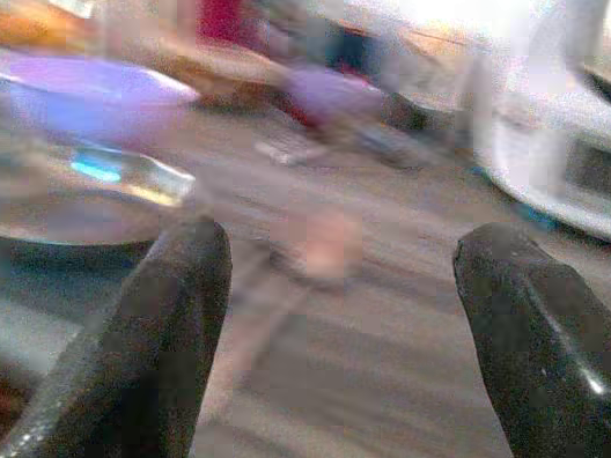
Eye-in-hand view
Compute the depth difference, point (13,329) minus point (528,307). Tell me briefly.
Point (13,329) is 13.9 cm farther back.
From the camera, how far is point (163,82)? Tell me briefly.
Close to 41.4 cm.
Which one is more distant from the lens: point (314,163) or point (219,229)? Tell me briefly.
That would be point (314,163).
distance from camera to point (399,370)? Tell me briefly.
24.1 cm, roughly.
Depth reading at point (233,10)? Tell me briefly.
71.0 cm, roughly.
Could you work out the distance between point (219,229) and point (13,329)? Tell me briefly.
Roughly 16.5 cm in a straight line.
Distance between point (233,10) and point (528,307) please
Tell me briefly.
Straight line: 74.3 cm.
